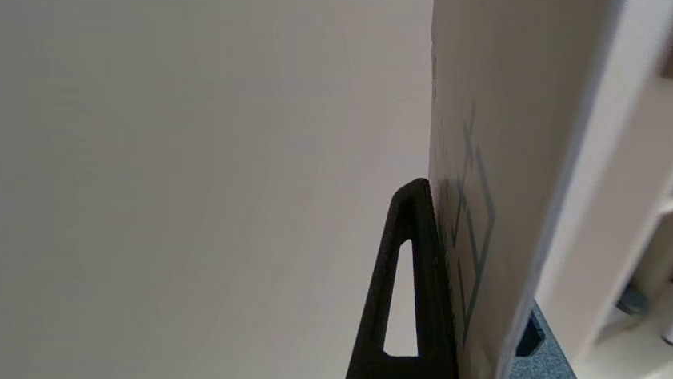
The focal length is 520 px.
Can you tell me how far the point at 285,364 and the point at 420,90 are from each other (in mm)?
221

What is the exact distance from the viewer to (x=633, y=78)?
356mm

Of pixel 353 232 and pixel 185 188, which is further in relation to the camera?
pixel 353 232

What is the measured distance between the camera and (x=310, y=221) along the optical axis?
31.9cm

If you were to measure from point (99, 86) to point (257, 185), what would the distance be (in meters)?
0.091

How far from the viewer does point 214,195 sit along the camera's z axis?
28.6cm

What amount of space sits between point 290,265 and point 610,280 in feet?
1.203

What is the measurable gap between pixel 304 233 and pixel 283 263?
0.024 metres

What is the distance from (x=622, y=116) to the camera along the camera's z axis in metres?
0.374

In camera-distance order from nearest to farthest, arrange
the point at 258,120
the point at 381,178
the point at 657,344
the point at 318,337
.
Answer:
the point at 258,120
the point at 381,178
the point at 318,337
the point at 657,344

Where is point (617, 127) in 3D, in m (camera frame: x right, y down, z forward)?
(0.213, -0.048, 0.378)

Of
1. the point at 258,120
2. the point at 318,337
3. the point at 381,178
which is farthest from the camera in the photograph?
the point at 318,337

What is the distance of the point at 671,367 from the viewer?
116.9 centimetres

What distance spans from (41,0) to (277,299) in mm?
208

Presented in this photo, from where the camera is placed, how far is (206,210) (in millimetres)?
289

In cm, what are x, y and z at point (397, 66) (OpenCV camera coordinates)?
(3.3, -6.6, 28.2)

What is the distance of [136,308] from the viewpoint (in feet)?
1.005

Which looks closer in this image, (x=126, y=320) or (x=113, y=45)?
(x=113, y=45)

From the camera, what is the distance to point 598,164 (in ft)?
1.295

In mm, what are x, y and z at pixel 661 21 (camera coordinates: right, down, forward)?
(219, -114, 335)

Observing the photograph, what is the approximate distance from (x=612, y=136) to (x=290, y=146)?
10.01 inches

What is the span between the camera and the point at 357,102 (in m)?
0.286
